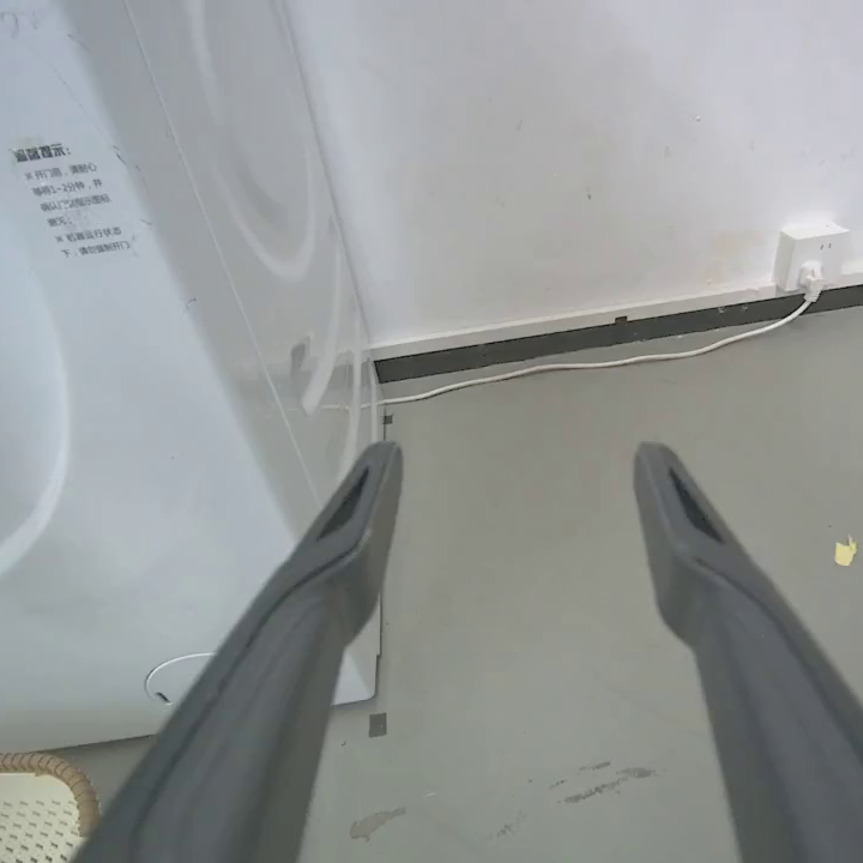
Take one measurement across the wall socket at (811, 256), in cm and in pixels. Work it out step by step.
Real size ~ 10.5 cm
Opposite edges: (775, 261), (845, 253)
Apparent size = sqrt((845 - 775)**2 + (261 - 253)**2) = 70 px
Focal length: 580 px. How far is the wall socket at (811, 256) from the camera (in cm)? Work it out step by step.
Distance from the camera = focal length * real size / apparent size = 580 * 10.5 / 70 = 87.0 cm
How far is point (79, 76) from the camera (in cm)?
21.2
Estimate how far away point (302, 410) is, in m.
0.437
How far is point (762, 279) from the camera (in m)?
0.922
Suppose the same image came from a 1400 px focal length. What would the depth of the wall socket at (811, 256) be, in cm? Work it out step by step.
Distance from the camera = focal length * real size / apparent size = 1400 * 10.5 / 70 = 210.0 cm
